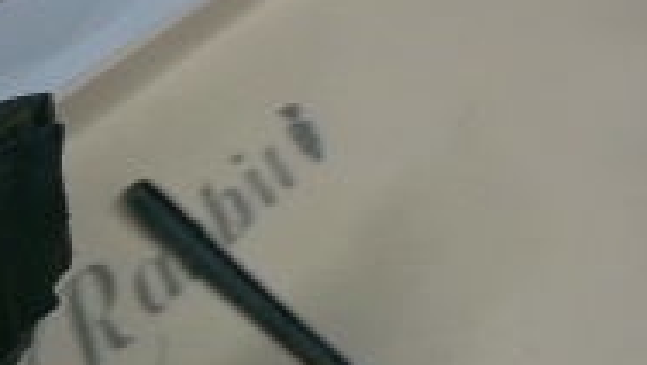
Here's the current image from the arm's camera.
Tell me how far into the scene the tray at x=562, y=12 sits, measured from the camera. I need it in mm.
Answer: 274mm
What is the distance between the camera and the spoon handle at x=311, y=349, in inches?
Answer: 7.4in
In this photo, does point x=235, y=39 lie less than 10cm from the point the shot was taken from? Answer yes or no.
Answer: No
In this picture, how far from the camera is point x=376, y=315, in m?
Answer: 0.196m
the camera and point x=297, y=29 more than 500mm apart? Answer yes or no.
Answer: No
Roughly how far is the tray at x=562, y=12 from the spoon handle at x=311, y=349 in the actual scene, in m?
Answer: 0.165m
